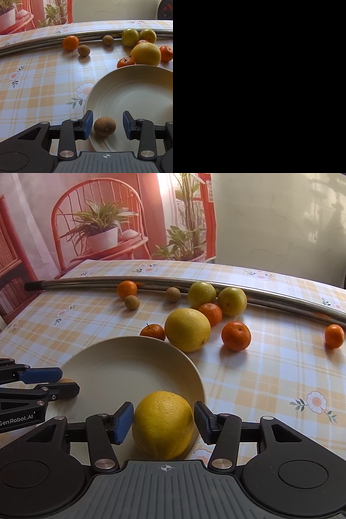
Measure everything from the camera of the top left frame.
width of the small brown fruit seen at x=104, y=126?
0.028 meters.

